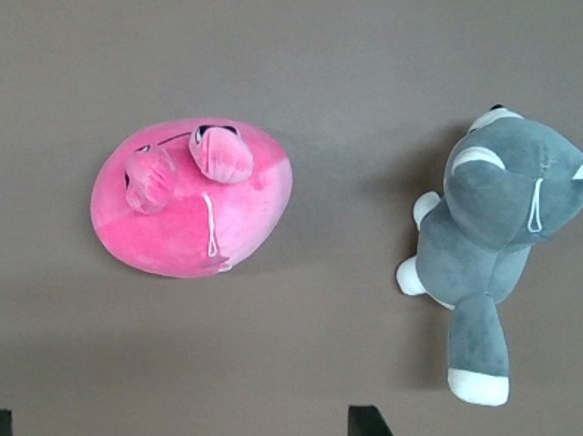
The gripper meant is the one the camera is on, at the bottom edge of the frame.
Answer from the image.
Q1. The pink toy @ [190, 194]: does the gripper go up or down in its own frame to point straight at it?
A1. up

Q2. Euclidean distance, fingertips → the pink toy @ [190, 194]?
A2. 305 millimetres

